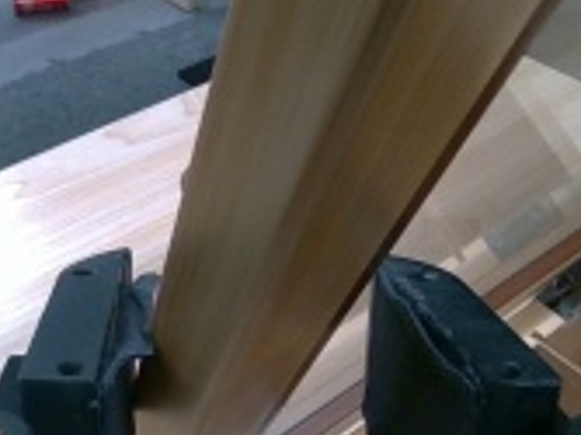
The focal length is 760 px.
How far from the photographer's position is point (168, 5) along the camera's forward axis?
2024 mm

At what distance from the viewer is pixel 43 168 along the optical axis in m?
0.41

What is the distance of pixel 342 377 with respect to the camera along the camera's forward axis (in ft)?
0.71

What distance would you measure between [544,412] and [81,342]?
4.7 cm

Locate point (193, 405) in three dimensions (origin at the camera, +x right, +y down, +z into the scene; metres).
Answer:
(-0.012, 0.024, 0.092)

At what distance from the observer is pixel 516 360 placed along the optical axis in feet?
0.26

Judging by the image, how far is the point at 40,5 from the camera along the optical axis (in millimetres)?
1940

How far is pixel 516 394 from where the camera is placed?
0.241ft

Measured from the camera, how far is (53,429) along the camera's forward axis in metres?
0.07

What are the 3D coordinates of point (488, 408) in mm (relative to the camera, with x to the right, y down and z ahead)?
(18, 18, 73)

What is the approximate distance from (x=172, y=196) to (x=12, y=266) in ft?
0.30

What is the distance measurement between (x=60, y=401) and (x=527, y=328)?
20.4 cm

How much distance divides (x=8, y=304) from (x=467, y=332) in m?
0.29

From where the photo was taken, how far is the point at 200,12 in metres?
2.00

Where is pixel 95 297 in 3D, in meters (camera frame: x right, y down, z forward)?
(-0.023, 0.010, 0.088)

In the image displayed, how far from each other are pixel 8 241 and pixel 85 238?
0.04 metres

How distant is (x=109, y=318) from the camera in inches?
3.31
